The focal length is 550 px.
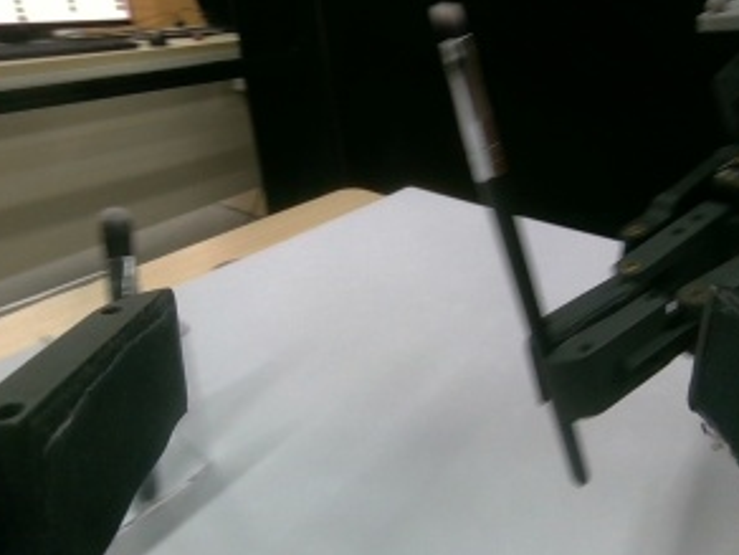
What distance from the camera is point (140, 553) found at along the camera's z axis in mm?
248

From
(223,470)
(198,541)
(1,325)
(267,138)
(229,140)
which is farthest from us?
(229,140)

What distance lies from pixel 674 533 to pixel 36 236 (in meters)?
1.542

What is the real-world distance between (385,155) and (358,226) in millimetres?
887

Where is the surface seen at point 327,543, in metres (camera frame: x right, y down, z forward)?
(-0.019, 0.121, 0.251)

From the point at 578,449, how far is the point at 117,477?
0.131 metres

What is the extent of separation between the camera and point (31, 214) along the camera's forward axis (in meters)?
1.385

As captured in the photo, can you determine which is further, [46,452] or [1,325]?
[1,325]

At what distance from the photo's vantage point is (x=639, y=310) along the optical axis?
0.152 m

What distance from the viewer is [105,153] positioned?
1486 millimetres

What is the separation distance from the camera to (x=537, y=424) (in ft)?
1.035

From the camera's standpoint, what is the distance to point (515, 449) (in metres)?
0.299

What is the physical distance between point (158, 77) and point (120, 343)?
120.7 centimetres

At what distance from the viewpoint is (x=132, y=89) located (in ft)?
3.604

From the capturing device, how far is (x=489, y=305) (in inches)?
16.96

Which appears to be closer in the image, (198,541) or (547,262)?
(198,541)

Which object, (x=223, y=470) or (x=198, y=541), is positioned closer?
(x=198, y=541)

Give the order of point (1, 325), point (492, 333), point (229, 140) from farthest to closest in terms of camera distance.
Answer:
1. point (229, 140)
2. point (1, 325)
3. point (492, 333)

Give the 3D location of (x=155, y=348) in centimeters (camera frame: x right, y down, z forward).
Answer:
(-3.1, 1.0, 8.1)

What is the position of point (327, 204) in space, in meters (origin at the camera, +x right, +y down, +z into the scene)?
(-0.052, -0.092, 0.689)

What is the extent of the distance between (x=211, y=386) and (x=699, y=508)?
0.279m

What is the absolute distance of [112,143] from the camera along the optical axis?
1.494 meters

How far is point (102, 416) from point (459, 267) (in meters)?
0.438
